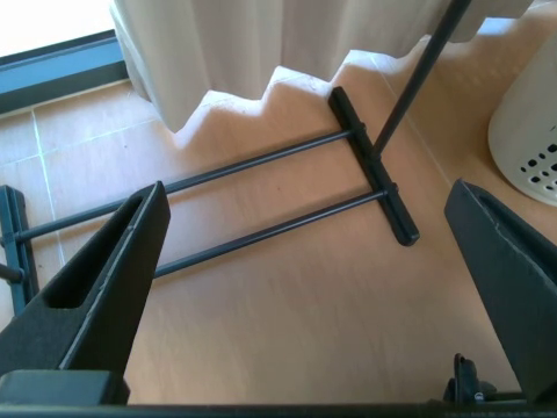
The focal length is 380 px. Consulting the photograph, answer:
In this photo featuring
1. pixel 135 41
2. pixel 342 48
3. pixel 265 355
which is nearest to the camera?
pixel 135 41

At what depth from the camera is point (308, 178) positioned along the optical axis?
0.86 m

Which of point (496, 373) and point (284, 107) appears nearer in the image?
point (496, 373)

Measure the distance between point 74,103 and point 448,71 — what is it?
0.95m

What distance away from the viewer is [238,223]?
0.82 m

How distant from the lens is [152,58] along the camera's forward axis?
664 millimetres

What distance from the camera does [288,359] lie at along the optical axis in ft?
2.36

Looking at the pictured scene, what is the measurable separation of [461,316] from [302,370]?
1.115 feet

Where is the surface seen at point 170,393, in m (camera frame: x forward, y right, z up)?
(0.689, -0.196, -0.334)

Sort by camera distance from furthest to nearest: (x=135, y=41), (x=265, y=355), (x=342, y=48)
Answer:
(x=342, y=48) → (x=265, y=355) → (x=135, y=41)

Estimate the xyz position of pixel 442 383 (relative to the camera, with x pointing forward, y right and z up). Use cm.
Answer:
(71.3, 31.1, -33.1)

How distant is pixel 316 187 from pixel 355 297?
25.4 cm

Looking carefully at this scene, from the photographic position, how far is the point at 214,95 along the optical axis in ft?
3.06

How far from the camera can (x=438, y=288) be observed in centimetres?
78.2

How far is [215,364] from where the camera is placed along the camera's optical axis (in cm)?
71.1

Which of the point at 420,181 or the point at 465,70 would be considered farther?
the point at 465,70

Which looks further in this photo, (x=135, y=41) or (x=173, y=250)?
(x=173, y=250)

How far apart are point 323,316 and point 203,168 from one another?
0.41 m

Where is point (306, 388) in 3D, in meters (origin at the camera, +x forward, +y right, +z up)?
(0.702, 0.053, -0.332)

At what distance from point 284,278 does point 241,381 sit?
0.21 meters

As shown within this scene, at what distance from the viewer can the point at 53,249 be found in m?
0.78

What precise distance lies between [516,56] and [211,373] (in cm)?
111.3

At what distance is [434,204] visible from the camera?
851mm
